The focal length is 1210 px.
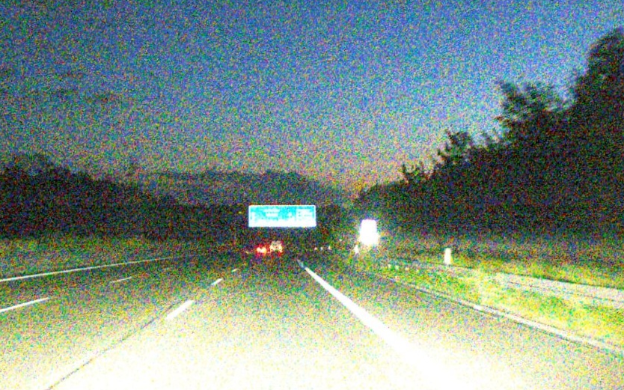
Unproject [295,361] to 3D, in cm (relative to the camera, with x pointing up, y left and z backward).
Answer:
(-199, 21, -1511)

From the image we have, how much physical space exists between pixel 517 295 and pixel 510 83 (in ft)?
51.5

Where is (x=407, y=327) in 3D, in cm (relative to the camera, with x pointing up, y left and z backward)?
(-226, -171, -2161)

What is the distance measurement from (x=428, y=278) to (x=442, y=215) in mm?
19112

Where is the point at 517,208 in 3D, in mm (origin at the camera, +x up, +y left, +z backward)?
(-447, -6874, -40590)

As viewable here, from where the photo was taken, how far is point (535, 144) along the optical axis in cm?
3805

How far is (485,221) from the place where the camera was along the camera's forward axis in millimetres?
46833

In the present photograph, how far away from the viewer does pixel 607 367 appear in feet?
49.9

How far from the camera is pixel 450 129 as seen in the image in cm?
6076

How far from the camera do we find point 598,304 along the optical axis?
2096 cm

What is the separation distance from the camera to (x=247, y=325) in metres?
21.3

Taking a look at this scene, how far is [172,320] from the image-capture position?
22200 millimetres

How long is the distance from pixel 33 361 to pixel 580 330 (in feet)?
31.5

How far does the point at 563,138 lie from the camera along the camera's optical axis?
3427 centimetres

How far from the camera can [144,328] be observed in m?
20.0

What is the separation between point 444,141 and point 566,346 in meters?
43.0
